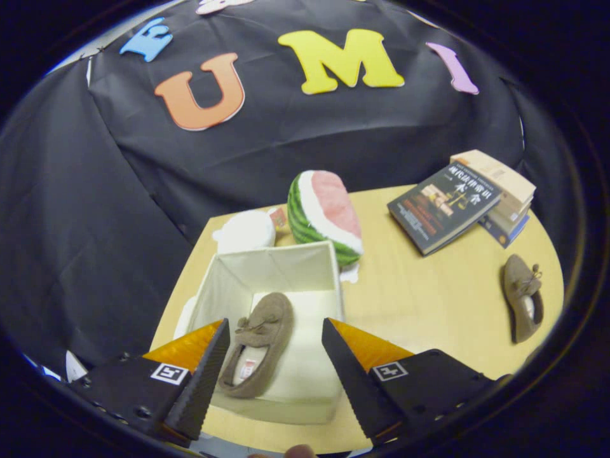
### To get the dark book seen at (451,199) out of the picture by the longest sideways route, do I slide it left or right?
Left.

### If the dark book were moved halfway toward the watermelon-slice plush, would it then be left of the watermelon-slice plush in the camera's view?
No.

